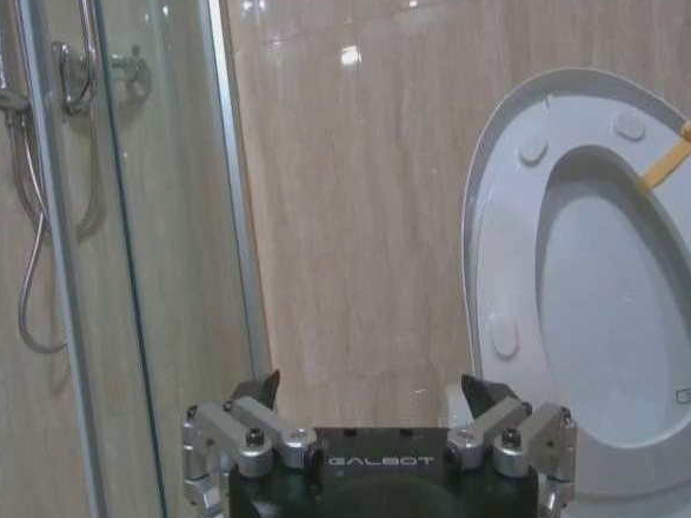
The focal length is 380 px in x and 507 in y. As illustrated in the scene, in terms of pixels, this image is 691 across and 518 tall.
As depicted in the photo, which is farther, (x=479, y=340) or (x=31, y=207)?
(x=31, y=207)

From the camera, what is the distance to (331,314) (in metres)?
0.851

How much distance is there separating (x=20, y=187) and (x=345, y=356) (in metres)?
0.836

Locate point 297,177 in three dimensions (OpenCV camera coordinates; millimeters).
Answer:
(-110, -137, 871)

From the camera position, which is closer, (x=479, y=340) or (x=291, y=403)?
(x=479, y=340)

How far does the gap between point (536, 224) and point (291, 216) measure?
52.4 cm

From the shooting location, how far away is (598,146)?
1.753 ft

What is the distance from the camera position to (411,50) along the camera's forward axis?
845 millimetres

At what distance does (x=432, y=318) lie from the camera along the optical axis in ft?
2.688

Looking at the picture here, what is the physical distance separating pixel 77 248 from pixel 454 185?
67.2cm

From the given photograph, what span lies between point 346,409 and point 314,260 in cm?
25.6

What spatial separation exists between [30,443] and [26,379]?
0.117 m

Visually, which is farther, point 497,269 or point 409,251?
point 409,251

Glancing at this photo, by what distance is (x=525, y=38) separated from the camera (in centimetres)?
81.3

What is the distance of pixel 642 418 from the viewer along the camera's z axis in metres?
0.492

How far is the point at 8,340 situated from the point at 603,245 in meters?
1.281

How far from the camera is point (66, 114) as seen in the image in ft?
1.486

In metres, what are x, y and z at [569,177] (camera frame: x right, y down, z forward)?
(0.330, -0.090, 0.554)

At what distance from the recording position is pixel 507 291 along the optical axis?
503 mm

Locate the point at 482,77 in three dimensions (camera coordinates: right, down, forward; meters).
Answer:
(0.296, -0.295, 0.823)

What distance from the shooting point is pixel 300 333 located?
2.818 ft
